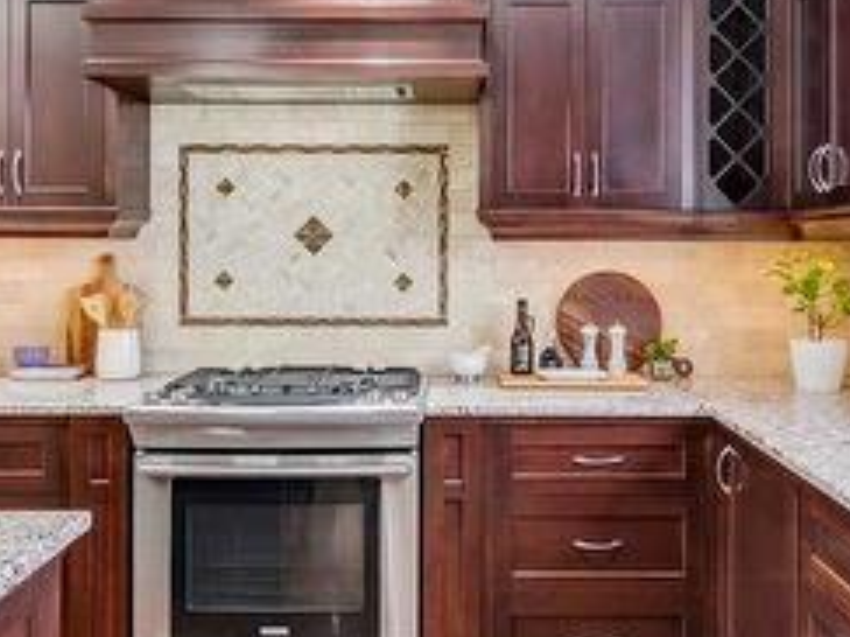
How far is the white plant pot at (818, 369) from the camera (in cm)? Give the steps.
Endpoints: (790, 366), (846, 366)
Real size ≈ 17.1 cm
Size in the image = 846 - 790 = 56 px
Focal length ≈ 1060 px
Depth = focal length * real size / size in the image = 1060 * 17.1 / 56 = 323.7 cm
